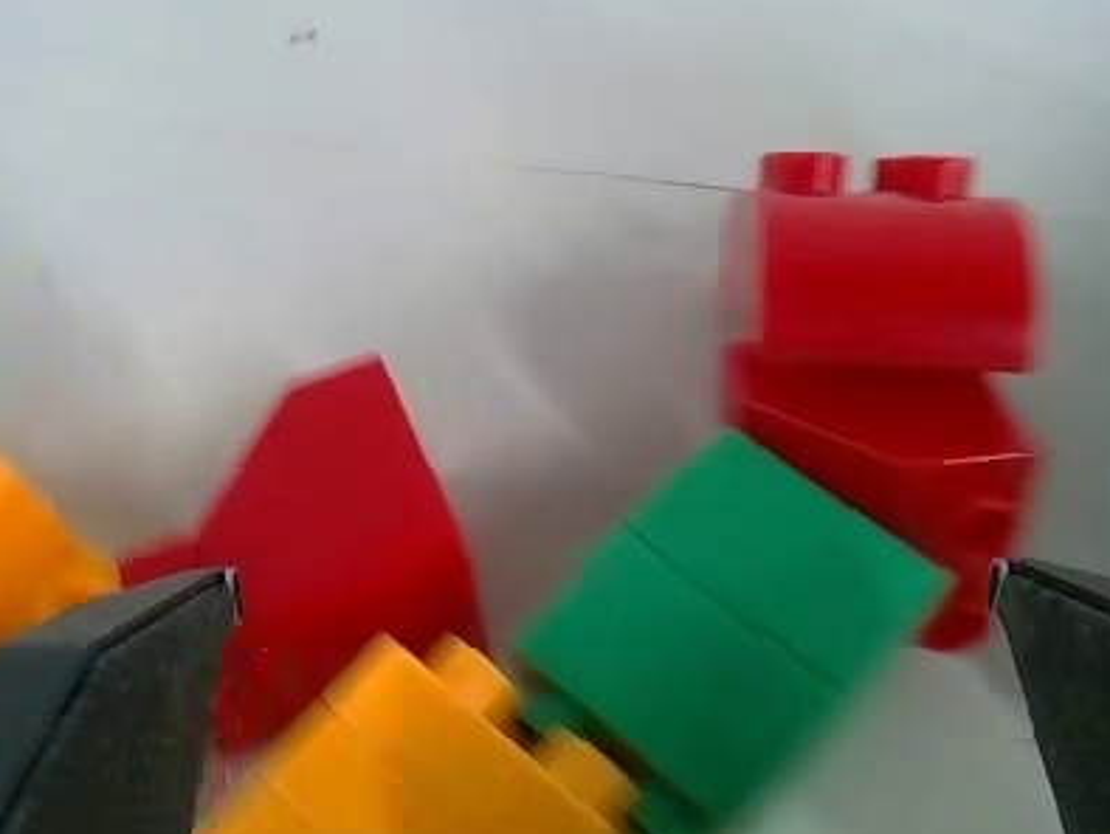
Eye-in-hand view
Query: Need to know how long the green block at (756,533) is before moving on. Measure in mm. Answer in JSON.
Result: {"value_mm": 30}
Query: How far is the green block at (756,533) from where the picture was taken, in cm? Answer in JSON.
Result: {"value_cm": 11.9}
